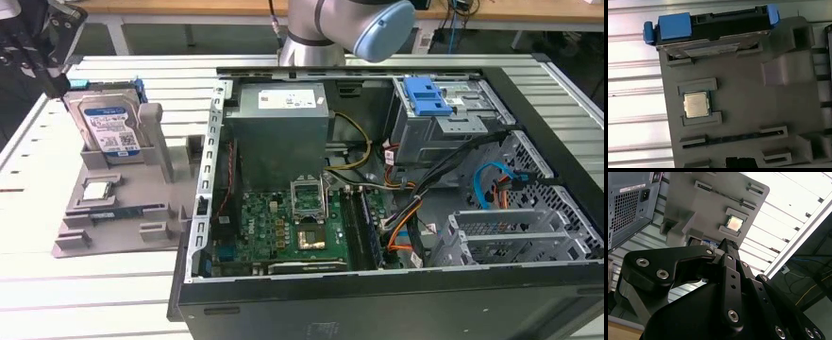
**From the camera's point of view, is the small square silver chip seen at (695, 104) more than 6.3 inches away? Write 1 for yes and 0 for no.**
1

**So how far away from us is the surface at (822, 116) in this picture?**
~14.7 inches

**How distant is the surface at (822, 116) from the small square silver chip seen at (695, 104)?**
~7.2 inches

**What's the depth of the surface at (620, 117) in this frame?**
~14.8 inches

